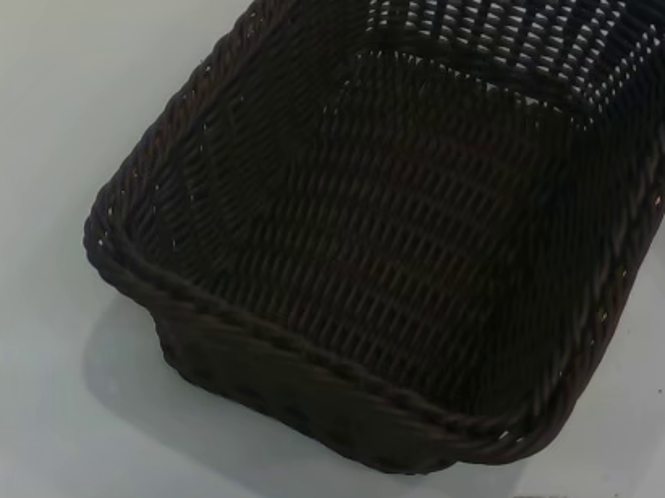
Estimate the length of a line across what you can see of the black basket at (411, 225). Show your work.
Physical span ≈ 20.8 cm
Edges: (196, 68), (639, 265)
Apparent span = √((639 − 196)² + (265 − 68)²) = 485 px
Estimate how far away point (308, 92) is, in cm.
54.1
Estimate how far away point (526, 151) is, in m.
0.547
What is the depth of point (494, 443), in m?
0.363
